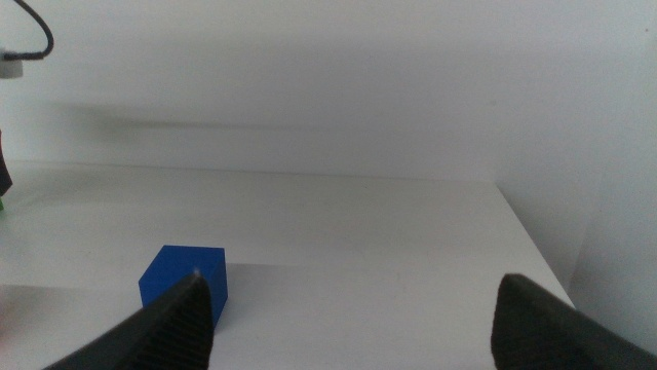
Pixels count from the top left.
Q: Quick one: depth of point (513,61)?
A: About 58.1 cm.
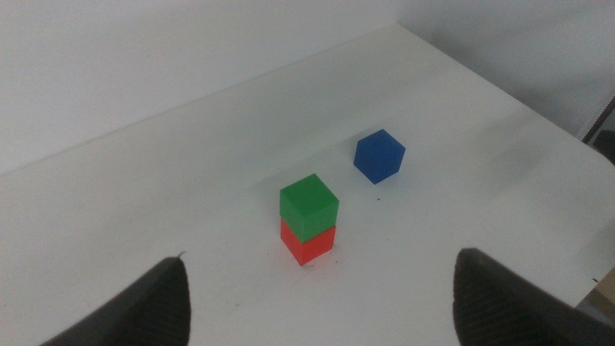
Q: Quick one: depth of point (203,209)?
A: About 60.3 cm.
